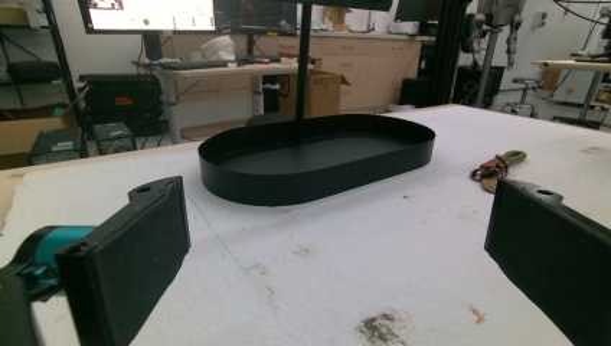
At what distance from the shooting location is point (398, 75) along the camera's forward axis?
312.7cm

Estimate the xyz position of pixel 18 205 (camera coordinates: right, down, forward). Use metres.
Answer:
(-0.246, 0.028, 0.266)

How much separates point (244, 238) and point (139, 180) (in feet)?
0.513

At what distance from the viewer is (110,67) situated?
2.653 metres

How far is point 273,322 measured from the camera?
0.535 feet

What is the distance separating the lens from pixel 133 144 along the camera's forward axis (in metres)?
1.526

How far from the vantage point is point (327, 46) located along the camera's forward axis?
8.592 ft

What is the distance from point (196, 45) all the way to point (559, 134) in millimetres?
1974

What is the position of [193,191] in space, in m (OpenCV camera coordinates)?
(-0.107, 0.017, 0.299)

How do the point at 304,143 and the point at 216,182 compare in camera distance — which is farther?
the point at 304,143

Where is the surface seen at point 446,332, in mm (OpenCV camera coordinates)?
(72, 82, 160)

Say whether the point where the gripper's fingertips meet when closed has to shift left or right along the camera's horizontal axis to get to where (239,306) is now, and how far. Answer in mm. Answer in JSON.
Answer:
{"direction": "left", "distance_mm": 46}

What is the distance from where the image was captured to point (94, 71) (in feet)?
8.576

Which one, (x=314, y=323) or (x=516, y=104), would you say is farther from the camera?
(x=516, y=104)

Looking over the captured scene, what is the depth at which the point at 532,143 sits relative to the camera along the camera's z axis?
1.624 ft

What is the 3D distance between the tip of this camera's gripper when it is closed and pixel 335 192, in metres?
0.185

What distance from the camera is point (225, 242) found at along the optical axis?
0.225 metres

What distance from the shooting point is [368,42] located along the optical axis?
280.9 centimetres

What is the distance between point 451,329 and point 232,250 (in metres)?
0.141

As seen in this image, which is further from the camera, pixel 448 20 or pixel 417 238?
pixel 448 20

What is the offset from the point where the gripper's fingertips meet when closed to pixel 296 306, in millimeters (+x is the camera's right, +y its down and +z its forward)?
(-15, 67, 60)

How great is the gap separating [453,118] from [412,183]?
0.379m

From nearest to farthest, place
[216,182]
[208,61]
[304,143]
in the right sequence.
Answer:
[216,182] < [304,143] < [208,61]

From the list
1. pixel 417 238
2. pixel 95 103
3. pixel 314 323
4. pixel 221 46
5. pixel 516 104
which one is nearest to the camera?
pixel 314 323

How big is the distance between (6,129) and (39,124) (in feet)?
0.534

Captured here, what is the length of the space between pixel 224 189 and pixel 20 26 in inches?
121.04

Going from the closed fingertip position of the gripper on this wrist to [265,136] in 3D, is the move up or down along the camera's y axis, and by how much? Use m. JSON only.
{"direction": "up", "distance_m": 0.055}
